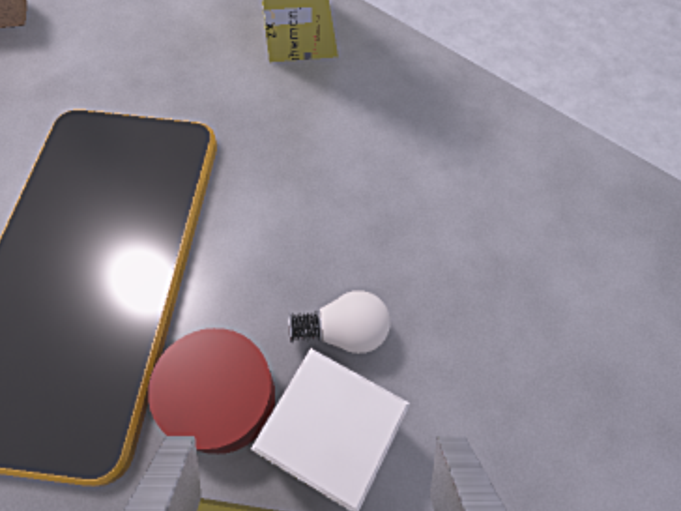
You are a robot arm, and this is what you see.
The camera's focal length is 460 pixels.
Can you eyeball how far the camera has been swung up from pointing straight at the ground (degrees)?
28 degrees
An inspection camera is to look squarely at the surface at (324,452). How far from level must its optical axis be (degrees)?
90 degrees
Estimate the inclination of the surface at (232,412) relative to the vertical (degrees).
90 degrees
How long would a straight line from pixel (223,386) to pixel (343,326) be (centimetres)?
5 centimeters
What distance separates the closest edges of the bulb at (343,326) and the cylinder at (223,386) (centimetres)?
1 centimeter
